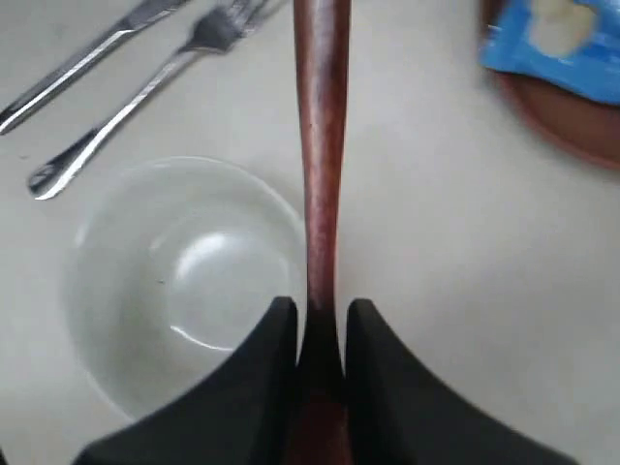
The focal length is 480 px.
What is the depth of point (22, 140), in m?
0.293
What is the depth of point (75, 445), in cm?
28.2
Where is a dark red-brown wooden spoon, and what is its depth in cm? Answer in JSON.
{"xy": [322, 145], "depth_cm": 10.3}
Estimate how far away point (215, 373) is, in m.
0.080
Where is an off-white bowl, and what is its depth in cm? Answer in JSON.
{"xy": [179, 281], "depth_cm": 27.2}
